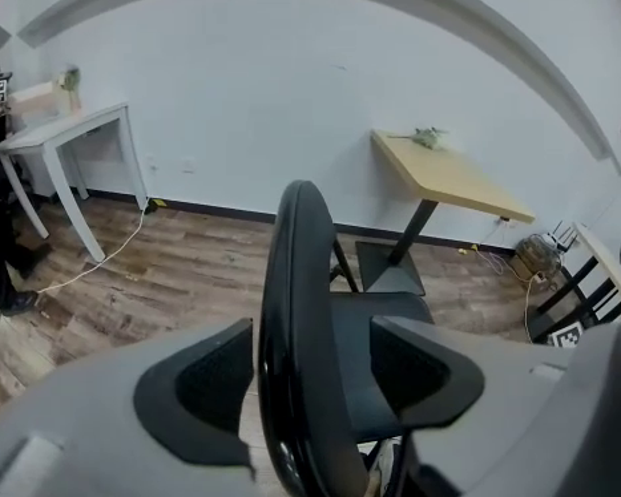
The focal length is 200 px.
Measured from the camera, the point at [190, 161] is 103cm away.
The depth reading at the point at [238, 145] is 96cm.
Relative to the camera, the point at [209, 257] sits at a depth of 109cm.
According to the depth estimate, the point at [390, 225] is 135cm from the camera.
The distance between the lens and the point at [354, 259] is 125cm.
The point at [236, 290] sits 100cm from the camera.
